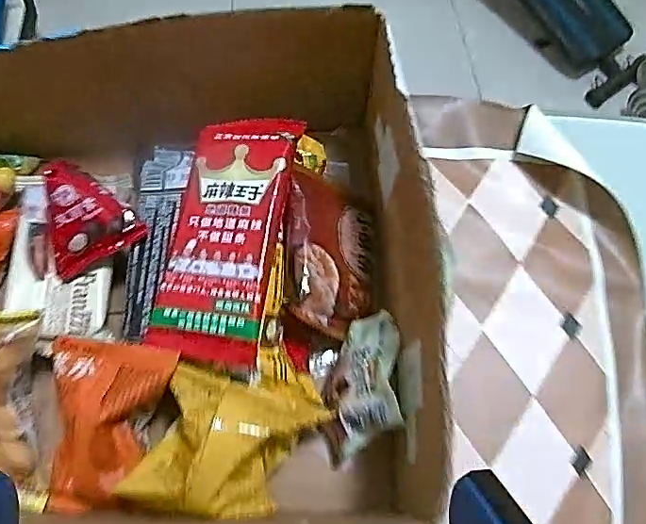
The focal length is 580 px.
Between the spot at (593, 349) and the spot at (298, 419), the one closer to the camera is the spot at (298, 419).
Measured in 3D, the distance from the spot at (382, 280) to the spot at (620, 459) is 199 mm.
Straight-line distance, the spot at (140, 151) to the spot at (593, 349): 336 mm.
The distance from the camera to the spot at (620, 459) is 330 mm.
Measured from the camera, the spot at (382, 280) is 352 mm away.
